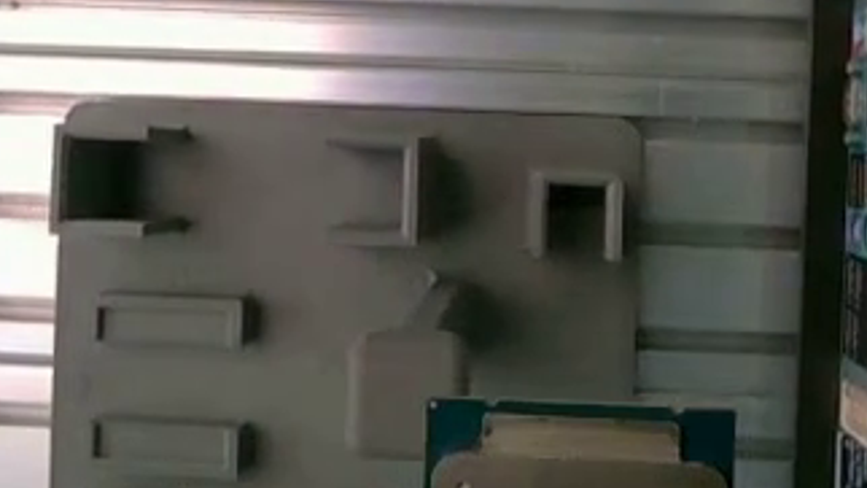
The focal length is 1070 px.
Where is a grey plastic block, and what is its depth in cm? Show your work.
Pixel: (418, 257)
Edges: (56, 369), (635, 380)
Size in the image = √((635 − 56)² + (380 − 369)²) = 579 px
True size ≈ 21.8 cm
Depth = focal length × true size ÷ size in the image = 1070 × 21.8 ÷ 579 = 40.3 cm
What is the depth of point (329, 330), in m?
0.400
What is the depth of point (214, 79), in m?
0.411
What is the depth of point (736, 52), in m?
0.407
